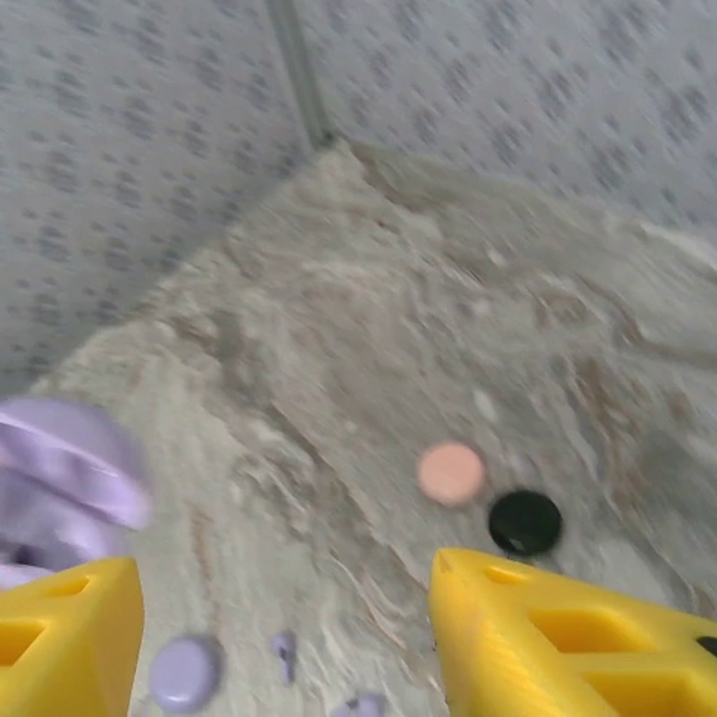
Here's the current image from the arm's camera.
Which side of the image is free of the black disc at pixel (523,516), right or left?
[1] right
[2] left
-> [2]
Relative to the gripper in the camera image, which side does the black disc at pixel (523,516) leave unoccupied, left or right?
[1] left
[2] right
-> [1]
